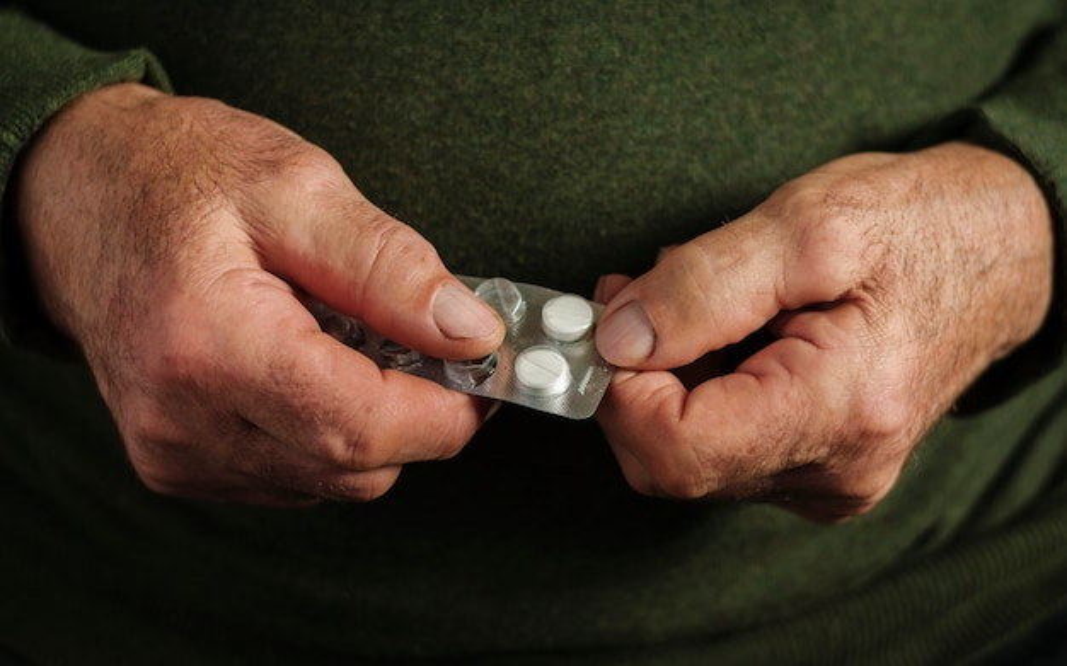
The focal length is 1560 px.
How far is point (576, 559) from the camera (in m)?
0.456
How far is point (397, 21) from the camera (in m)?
0.419
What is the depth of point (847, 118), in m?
0.442
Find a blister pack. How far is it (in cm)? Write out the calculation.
Position in the image: (519, 361)
Endpoints: (321, 324), (611, 368)
Size in pixels = √((611 − 321)² + (368 − 324)²) = 293 px
Physical size ≈ 7.2 cm
Distance = focal length × physical size ÷ size in pixels = 1560 × 7.2 ÷ 293 = 38.3 cm
